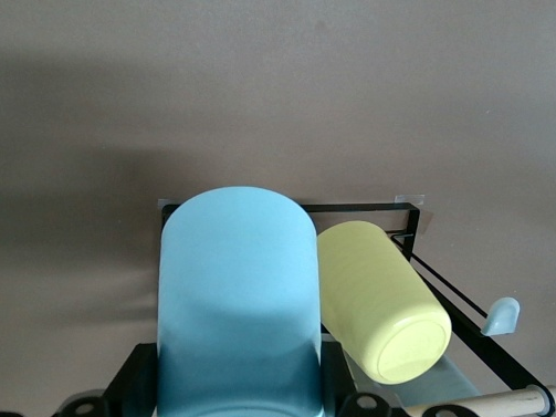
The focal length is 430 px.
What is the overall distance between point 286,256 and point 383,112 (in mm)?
247

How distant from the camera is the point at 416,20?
342 millimetres

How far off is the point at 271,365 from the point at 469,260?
0.379 m

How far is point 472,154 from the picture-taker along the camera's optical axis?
407 millimetres

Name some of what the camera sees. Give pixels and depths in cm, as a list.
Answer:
- blue cup [238,316]: 13.9 cm

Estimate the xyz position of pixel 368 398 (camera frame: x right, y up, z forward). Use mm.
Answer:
(24, -51, 116)

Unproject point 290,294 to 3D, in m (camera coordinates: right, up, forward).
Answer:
(0.004, -0.030, 0.148)

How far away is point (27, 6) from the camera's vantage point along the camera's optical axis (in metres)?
0.265

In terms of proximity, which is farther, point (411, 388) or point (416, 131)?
point (416, 131)

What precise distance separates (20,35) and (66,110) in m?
0.053

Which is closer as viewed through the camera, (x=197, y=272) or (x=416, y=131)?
(x=197, y=272)

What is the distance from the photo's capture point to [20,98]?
0.283 meters

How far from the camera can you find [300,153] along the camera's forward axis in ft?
1.169

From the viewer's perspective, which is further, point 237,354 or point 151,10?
point 151,10

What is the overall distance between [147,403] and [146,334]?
25.2cm

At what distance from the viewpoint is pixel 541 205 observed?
0.457 meters

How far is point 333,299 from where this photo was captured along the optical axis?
25.0 centimetres

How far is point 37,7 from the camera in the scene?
266 mm
